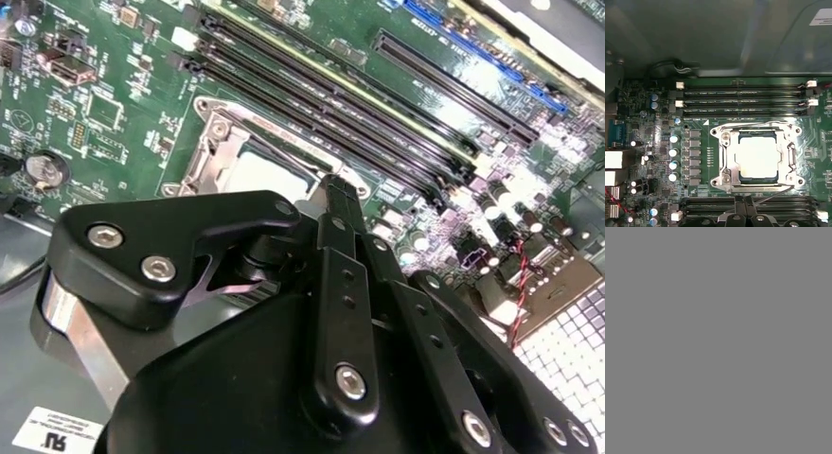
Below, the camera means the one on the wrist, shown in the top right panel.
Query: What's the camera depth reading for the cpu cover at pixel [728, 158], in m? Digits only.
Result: 0.202
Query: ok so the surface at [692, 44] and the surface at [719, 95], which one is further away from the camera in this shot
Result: surface at [719, 95]
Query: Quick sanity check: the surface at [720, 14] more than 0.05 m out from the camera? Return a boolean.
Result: true
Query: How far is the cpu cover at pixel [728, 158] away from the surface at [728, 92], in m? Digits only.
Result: 0.075
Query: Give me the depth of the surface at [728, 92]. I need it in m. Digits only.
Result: 0.217
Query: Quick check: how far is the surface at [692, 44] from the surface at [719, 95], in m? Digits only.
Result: 0.076
